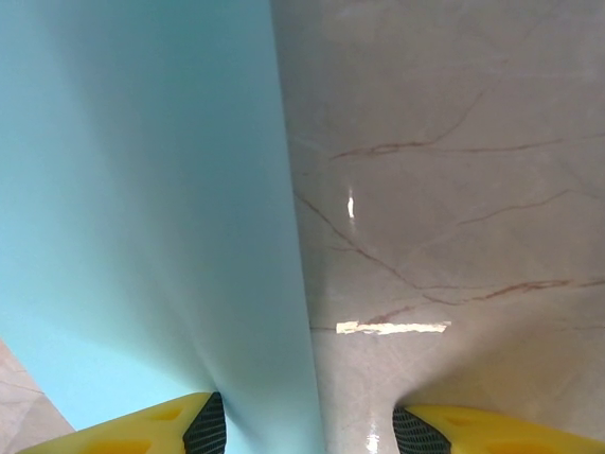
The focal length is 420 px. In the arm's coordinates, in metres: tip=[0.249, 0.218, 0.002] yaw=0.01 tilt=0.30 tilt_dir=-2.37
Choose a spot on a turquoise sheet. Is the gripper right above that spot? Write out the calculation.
Turquoise sheet: pixel (140, 273)
Spot straight below the gripper: (317, 413)
Offset right in the image ≈ -0.031 m
Offset up in the image ≈ 0.039 m
Image right, in the arm's axes = (cos(yaw), sin(yaw)) = (cos(0.01), sin(0.01)) = (1.000, 0.010)
Image up, in the arm's axes = (-sin(yaw), cos(yaw)) = (-0.010, 1.000)
Move = offset right · image right + offset up · image up = -0.031 · (1.000, 0.010) + 0.039 · (-0.010, 1.000) = (-0.031, 0.039) m
New position = tip + move = (0.249, 0.218) + (-0.031, 0.039) = (0.218, 0.257) m
Length of the move = √((-0.031)² + 0.039²) = 0.050 m
Lined up (within 0.02 m)? 0.050 ≥ 0.02, so no
